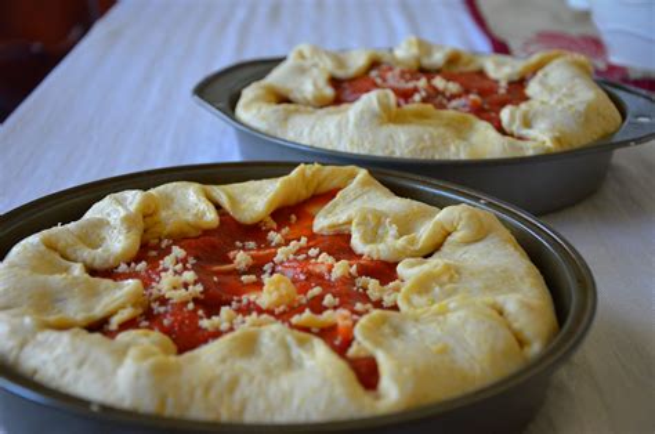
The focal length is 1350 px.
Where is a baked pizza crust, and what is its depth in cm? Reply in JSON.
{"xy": [422, 123], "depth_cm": 73.3}
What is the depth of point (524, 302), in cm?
53.9
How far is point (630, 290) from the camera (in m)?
0.642
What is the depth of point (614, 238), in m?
0.696
